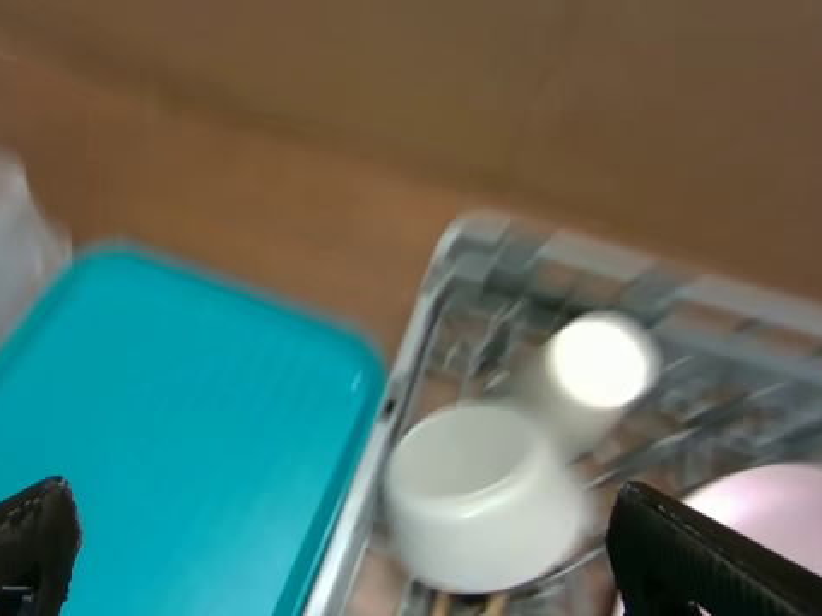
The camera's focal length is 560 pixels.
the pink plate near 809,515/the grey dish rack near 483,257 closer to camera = pink plate
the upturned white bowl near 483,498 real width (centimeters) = 10.8
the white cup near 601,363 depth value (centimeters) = 32.1
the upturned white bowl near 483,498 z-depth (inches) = 11.0
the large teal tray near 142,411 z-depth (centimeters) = 42.8
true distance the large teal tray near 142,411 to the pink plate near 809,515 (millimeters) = 415
